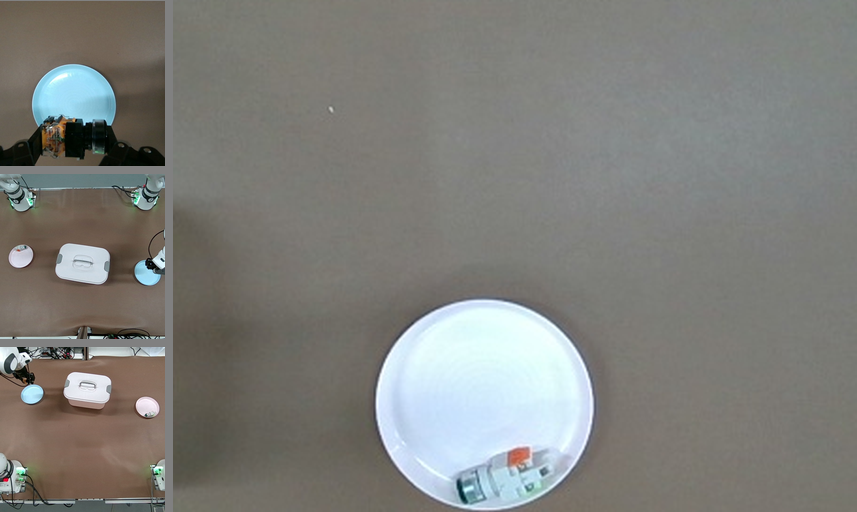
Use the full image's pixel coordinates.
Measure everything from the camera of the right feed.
In three-dimensional space, how far apart are the pink plate at (x=483, y=385) and pixel (x=245, y=217)? I need it in m. Round it.

About 0.25 metres, straight-line.

Please give distance of pixel (x=596, y=439) from pixel (x=431, y=449). I need it in m. Round it.

approx 0.14 metres

What depth does the camera see the pink plate at (x=483, y=385) at? I need it in m. Round it.

The pink plate at (x=483, y=385) sits about 0.62 metres away.

